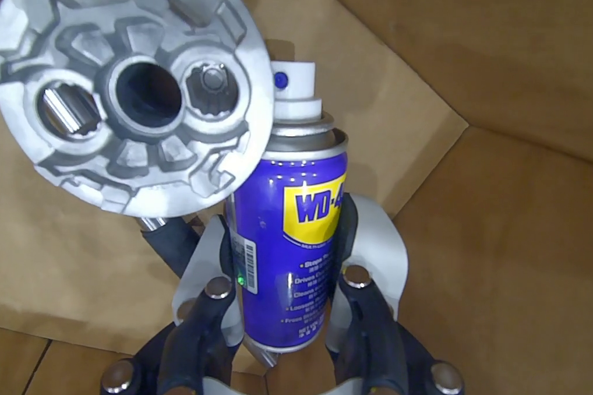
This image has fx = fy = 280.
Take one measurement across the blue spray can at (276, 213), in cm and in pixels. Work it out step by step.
True size ~ 4.1 cm
Edge pixels: (226, 205), (338, 223)
Size in the image = sqrt((338 - 226)**2 + (223 - 205)**2) = 113 px
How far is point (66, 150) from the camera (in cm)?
6.3
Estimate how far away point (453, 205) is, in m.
0.135
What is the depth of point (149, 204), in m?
0.072
